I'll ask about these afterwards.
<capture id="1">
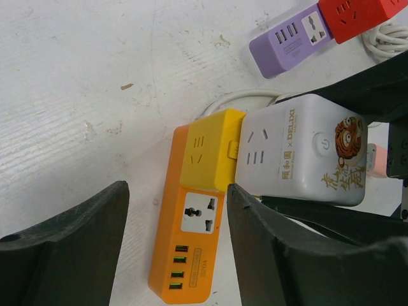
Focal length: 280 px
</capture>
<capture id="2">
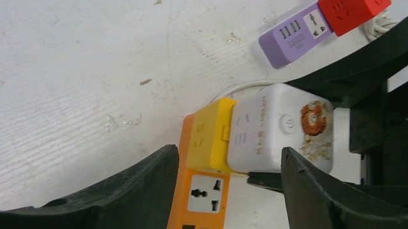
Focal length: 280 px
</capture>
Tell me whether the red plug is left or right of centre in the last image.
right
